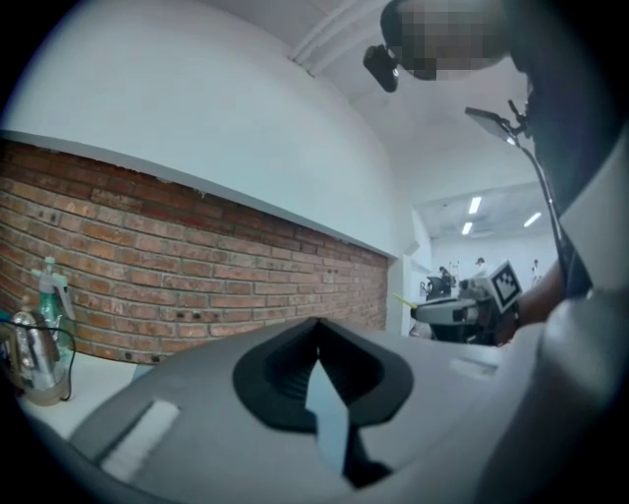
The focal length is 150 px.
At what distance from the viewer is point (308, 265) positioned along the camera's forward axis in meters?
0.83

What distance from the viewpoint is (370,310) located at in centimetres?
131.2

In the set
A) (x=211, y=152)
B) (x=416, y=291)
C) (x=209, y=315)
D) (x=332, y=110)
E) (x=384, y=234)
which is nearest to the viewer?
(x=211, y=152)

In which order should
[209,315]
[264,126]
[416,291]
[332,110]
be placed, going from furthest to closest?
[416,291] > [332,110] > [264,126] > [209,315]

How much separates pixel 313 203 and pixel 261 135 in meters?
0.39

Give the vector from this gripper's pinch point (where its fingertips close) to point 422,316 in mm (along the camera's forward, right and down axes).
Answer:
(94, 171, 63)

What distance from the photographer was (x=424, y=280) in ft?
12.96

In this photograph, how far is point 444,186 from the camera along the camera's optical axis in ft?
4.60

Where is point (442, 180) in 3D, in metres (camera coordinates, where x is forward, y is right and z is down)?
(1.421, 1.588, -0.823)

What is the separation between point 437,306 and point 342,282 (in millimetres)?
865

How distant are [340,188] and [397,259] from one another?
1264 mm

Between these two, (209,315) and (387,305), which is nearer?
(209,315)

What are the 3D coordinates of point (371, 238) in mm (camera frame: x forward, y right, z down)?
(1143, 456, -65)

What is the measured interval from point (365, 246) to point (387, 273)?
823 millimetres

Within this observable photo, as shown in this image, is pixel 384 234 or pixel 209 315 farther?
pixel 384 234

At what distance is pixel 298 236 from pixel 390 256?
1.24 meters

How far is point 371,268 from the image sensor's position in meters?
1.41

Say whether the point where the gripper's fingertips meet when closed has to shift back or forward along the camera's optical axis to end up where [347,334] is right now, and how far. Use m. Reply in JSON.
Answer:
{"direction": "back", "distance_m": 0.030}

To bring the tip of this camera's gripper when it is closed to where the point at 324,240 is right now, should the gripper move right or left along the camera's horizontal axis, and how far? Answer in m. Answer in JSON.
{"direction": "right", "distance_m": 0.056}

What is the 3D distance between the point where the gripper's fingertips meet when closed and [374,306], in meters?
1.52

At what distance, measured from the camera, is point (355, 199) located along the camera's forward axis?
1015 mm

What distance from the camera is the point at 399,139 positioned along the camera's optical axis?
67.47 inches

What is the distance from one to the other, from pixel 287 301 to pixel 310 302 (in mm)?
155

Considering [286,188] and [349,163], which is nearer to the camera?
[286,188]

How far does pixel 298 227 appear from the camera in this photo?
80.9 centimetres

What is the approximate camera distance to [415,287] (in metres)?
3.09

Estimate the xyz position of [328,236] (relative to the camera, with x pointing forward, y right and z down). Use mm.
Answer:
(984, 93, -68)
